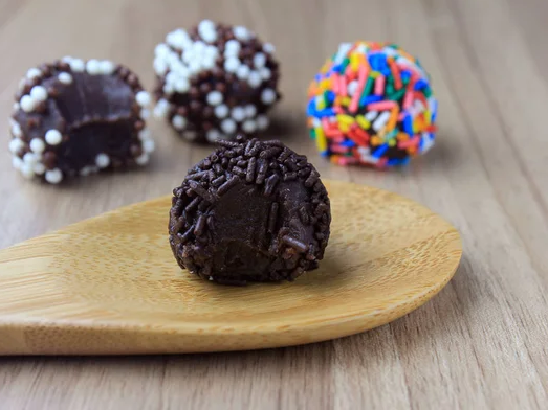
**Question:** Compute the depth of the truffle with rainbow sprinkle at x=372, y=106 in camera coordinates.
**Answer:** 27.8 cm

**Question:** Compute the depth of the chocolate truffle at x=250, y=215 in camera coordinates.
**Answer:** 22.9 cm

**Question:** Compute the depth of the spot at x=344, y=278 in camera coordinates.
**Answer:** 23.4 cm

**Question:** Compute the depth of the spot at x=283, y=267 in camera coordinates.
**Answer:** 23.0 cm

